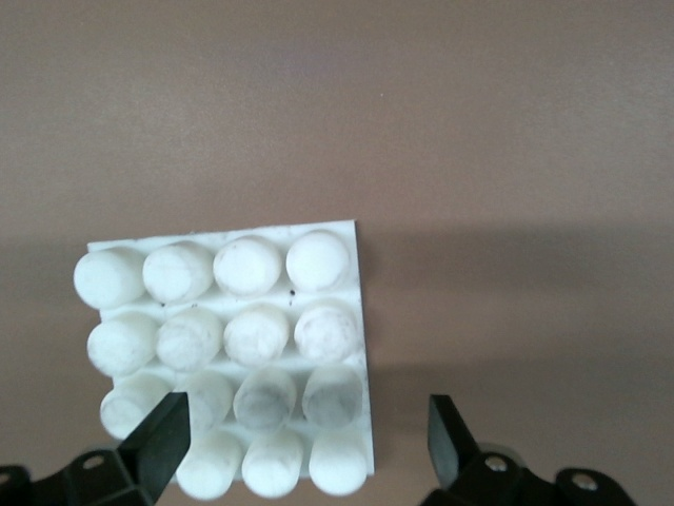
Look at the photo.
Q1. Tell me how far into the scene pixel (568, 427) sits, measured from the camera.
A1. About 19.8 centimetres.

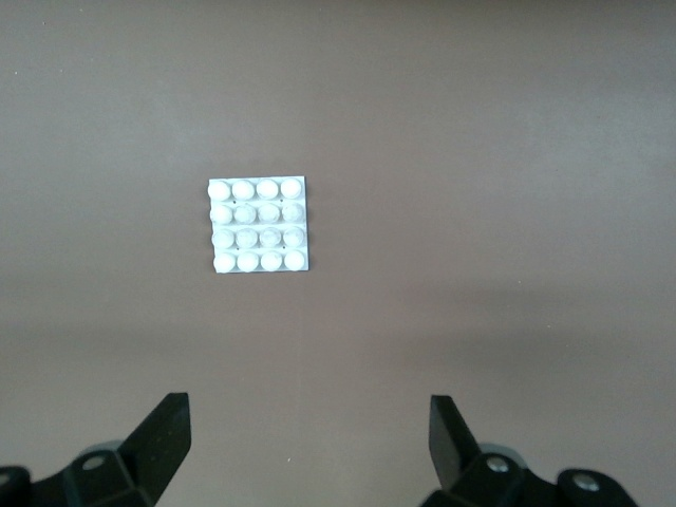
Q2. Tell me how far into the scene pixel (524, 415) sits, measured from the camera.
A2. About 59.8 centimetres.

